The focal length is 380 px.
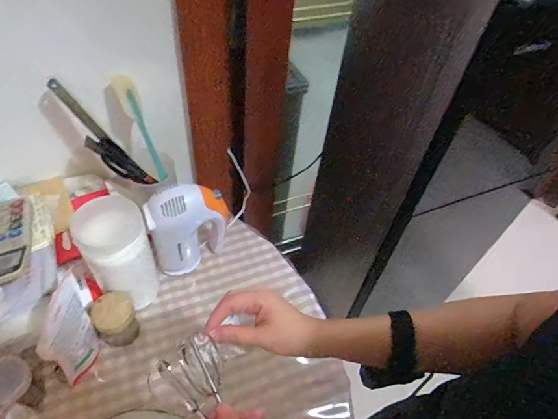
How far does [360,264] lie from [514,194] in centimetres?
51.8

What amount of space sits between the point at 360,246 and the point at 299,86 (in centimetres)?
60.0

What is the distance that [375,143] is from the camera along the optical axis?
1.04 meters

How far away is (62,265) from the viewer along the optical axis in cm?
64.4

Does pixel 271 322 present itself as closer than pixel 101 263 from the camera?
Yes

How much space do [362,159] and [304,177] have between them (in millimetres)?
206

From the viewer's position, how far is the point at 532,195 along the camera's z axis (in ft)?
3.71

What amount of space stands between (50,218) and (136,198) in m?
0.15

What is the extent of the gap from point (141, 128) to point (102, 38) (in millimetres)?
168

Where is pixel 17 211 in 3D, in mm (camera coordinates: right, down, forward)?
(-452, 4, 644)

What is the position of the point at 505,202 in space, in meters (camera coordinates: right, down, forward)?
(0.685, -0.021, 1.199)

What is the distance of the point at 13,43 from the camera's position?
62.5 cm

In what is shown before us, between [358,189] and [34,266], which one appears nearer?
[34,266]

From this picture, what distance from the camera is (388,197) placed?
1.19 m

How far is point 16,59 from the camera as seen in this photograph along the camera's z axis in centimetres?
64.4

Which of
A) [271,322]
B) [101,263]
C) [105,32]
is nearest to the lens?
[271,322]

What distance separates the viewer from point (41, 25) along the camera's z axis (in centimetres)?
62.2

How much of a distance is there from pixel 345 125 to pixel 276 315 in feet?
2.31

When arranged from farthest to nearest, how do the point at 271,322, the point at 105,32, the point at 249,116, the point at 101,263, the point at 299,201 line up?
the point at 299,201 → the point at 249,116 → the point at 105,32 → the point at 101,263 → the point at 271,322

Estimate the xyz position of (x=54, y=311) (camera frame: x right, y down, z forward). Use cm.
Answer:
(-30.0, 13.7, 50.2)

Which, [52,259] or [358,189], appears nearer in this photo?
[52,259]

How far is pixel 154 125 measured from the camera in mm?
819

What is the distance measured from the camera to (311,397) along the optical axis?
1.884 ft
